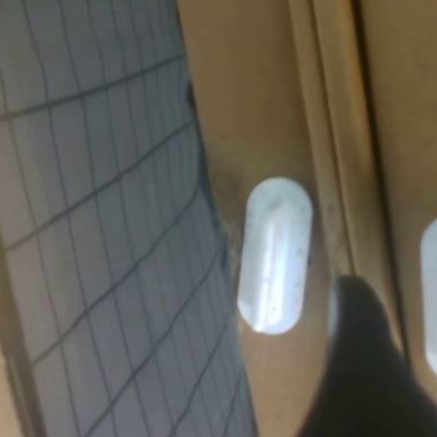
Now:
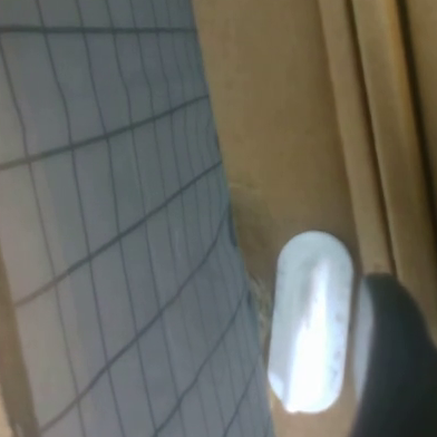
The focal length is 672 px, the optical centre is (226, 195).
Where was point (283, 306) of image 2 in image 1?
[252, 242]
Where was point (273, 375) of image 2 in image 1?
[242, 302]
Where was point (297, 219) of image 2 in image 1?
[264, 166]
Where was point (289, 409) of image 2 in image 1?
[256, 331]
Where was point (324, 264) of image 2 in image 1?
[288, 206]
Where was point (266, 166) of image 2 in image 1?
[238, 120]
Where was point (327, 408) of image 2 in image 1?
[288, 330]
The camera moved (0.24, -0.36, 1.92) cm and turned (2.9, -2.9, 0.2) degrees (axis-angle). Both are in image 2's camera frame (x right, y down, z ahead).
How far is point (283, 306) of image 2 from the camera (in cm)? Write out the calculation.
Same point in image 1: (252, 242)
Lens distortion: small
Corrected for the turn = (252, 242) rotated by (-2.9, 2.9, -0.2) degrees = (287, 276)
Disparity in y = 276 - 306 = -30 px
Pixels from centre = 276 - 195 = 81 px
Depth = (focal length * move down - pixels from centre * move ahead) / disparity = (672 * (-0.36) - 81 * 1.92) / (-30) = (-241.92 - 155.52) / (-30) = -397.44 / (-30) = 13.2 cm
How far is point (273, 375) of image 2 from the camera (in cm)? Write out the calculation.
Same point in image 1: (242, 302)
Lens distortion: small
Corrected for the turn = (242, 302) rotated by (-2.9, 2.9, -0.2) degrees = (277, 337)
Disparity in y = 337 - 375 = -38 px
Pixels from centre = 337 - 195 = 142 px
Depth = (focal length * move down - pixels from centre * move ahead) / disparity = (672 * (-0.36) - 142 * 1.92) / (-38) = (-241.92 - 272.64) / (-38) = -514.56 / (-38) = 13.5 cm
